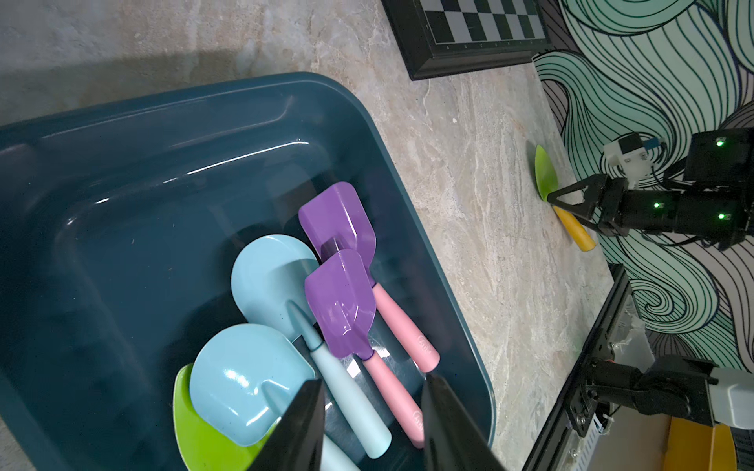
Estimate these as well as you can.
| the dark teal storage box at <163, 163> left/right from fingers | 0.153 m left |
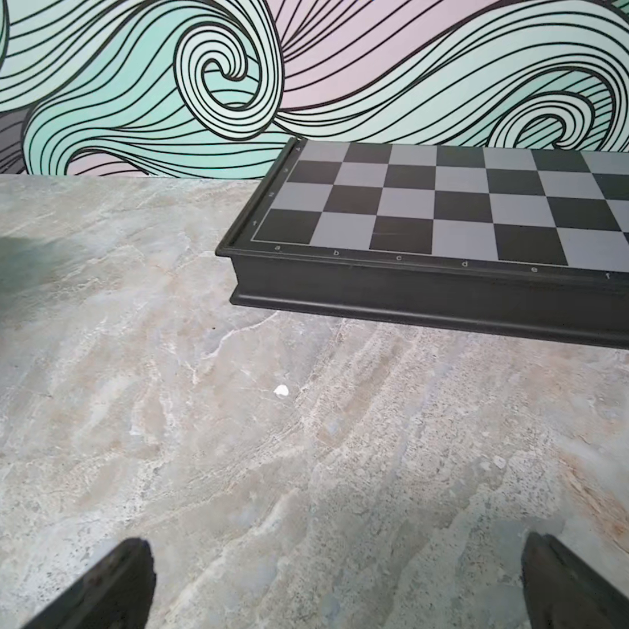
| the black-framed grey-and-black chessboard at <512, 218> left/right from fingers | 0.126 m right |
